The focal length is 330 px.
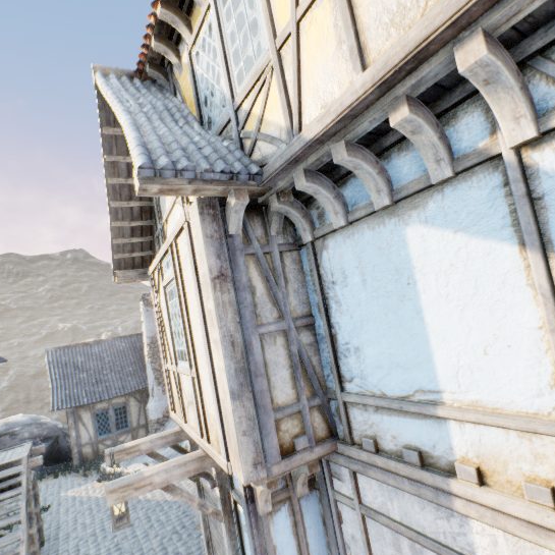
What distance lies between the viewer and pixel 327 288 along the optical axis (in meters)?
3.64

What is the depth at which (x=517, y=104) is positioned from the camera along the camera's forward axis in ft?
6.61

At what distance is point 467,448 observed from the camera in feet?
8.28

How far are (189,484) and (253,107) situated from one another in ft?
42.6

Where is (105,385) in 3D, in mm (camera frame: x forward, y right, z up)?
(16479, -9089, -5699)

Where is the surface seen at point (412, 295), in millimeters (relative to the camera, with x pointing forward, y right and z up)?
(2808, 1136, -160)

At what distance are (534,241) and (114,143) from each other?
20.3ft

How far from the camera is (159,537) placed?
8.84 m

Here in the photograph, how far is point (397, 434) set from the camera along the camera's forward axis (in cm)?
303

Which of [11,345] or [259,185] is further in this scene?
[11,345]

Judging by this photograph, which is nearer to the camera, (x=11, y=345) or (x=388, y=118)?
(x=388, y=118)

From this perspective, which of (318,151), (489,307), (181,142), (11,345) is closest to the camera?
(489,307)

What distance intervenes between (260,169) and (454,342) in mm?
2318

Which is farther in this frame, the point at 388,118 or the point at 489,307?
the point at 388,118

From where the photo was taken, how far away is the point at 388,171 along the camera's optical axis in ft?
9.55

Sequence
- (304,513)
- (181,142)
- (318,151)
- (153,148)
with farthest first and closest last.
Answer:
1. (304,513)
2. (181,142)
3. (153,148)
4. (318,151)

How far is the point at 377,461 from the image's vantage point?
10.5 ft

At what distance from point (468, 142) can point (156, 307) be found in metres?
5.69

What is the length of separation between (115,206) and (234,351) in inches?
177

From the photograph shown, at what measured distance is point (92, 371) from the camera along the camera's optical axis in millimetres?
16926

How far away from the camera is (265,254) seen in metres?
3.72

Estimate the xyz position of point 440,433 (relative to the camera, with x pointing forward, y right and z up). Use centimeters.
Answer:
(269, 133, -128)

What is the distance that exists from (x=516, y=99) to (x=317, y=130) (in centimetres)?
126
